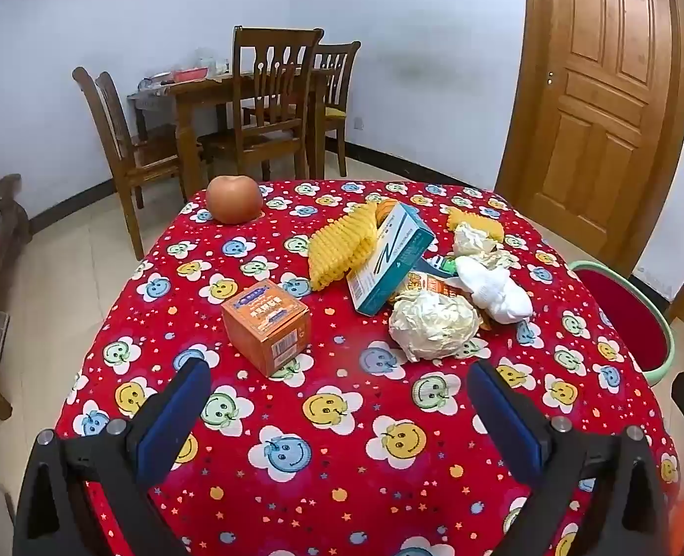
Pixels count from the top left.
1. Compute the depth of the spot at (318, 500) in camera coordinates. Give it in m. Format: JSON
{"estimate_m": 0.141}
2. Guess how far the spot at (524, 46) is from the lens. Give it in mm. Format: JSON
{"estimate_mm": 1004}
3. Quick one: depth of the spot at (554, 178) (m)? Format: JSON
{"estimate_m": 1.438}
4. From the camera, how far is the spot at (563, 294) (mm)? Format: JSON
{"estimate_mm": 285}
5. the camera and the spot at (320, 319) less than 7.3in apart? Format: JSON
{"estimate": false}
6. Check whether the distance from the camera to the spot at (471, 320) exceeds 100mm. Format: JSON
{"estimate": true}
